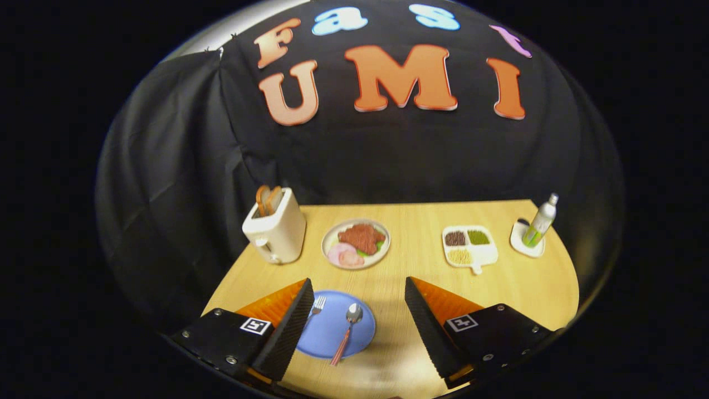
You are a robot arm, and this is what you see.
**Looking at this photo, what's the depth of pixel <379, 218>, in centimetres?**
63.0 cm

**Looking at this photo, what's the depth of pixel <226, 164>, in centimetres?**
74.7 cm

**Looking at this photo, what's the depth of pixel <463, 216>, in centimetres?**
54.1 cm

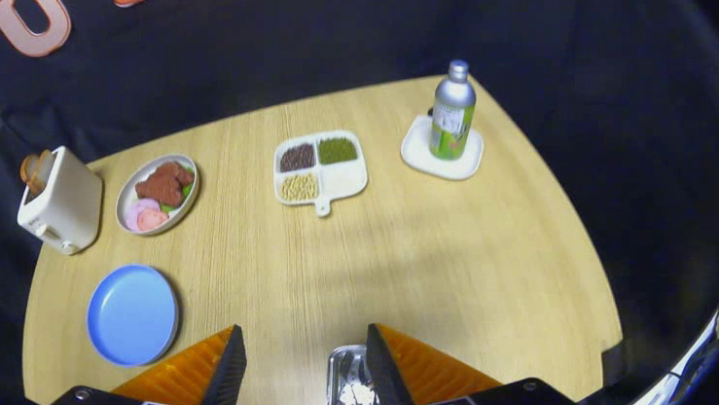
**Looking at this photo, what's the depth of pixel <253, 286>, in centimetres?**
42.3 cm

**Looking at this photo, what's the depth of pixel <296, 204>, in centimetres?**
50.2 cm

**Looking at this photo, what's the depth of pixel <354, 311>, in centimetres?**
39.0 cm

